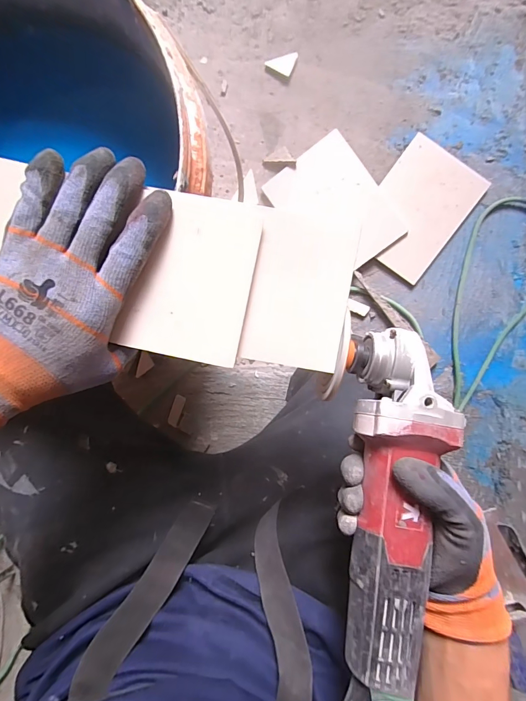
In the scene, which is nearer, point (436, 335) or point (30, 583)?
point (30, 583)

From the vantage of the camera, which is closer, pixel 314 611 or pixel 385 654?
pixel 385 654

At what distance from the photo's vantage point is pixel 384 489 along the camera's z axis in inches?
10.48

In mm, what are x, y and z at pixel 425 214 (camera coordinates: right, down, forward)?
(257, -215, 586)

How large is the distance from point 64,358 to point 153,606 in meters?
0.238

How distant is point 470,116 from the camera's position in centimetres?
58.2

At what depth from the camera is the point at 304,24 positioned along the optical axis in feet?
1.866

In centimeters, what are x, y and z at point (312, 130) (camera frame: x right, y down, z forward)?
(7.8, -35.0, 58.8)

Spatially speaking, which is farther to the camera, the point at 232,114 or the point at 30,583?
the point at 232,114

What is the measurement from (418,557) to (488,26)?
0.747 m

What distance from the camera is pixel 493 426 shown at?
2.051 feet

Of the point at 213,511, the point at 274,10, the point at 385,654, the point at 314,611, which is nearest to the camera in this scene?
the point at 385,654

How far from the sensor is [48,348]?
0.226m

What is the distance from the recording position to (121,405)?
44.0 cm

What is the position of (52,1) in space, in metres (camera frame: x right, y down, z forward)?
(-0.175, -0.291, 0.308)

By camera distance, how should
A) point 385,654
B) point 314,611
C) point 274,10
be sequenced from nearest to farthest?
point 385,654 → point 314,611 → point 274,10

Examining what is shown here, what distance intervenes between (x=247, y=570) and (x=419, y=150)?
63.1 centimetres

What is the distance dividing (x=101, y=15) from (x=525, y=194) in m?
0.619

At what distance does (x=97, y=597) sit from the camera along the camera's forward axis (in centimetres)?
35.3

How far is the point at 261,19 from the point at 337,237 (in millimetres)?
535

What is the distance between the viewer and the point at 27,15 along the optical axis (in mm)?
325

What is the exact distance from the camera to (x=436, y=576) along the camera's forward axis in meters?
0.264

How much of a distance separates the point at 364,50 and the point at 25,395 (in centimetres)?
67.3
